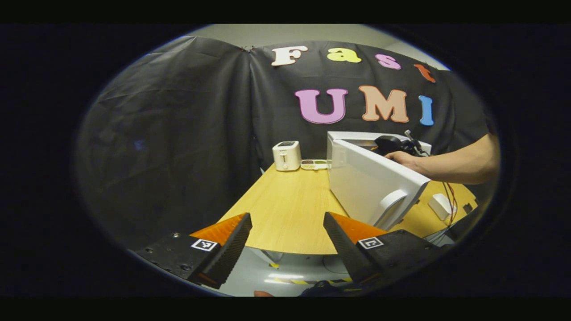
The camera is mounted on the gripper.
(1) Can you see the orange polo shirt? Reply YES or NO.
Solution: NO
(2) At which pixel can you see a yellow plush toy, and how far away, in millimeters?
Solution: not in frame
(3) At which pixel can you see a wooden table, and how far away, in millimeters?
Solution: x=285, y=210, 439 mm
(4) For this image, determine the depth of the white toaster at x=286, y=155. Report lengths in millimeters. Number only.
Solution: 689
